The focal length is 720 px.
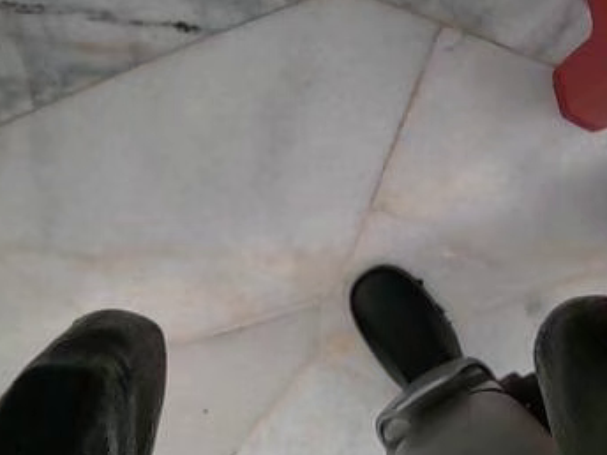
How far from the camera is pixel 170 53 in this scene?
0.66 meters

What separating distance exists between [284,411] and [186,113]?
28.9cm

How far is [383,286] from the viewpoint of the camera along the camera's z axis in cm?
62.9

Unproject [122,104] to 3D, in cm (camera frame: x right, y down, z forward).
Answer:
(-16.3, -10.9, 66.2)

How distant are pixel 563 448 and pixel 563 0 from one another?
0.60 metres

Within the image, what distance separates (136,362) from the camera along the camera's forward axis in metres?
0.09

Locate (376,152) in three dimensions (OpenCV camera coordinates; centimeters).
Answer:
(6.5, -6.5, 64.3)

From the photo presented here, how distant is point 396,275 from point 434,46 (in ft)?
0.66

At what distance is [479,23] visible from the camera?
63.0cm

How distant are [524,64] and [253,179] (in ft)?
0.84

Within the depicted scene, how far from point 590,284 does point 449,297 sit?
12.5cm

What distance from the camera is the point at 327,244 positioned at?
25.65 inches

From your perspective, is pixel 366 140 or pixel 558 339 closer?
pixel 558 339

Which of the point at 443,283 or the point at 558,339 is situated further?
the point at 443,283

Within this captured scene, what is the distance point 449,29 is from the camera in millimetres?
633

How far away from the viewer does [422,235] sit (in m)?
0.64

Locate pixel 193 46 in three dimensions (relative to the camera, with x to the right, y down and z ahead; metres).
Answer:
(-0.097, -0.159, 0.653)

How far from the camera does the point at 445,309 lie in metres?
0.65

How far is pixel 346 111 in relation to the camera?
64.4cm

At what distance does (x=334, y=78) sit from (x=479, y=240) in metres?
0.19

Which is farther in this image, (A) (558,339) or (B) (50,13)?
(B) (50,13)
